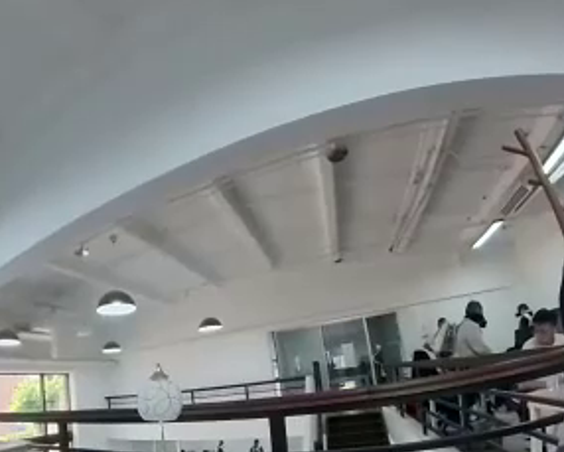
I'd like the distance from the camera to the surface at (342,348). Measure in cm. 628.0 cm
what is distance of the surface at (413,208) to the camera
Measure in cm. 496.0 cm
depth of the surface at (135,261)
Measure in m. 4.821 m
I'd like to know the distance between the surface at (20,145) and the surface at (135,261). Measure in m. 3.063 m
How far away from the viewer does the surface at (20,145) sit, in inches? 84.5 in
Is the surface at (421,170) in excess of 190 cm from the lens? yes
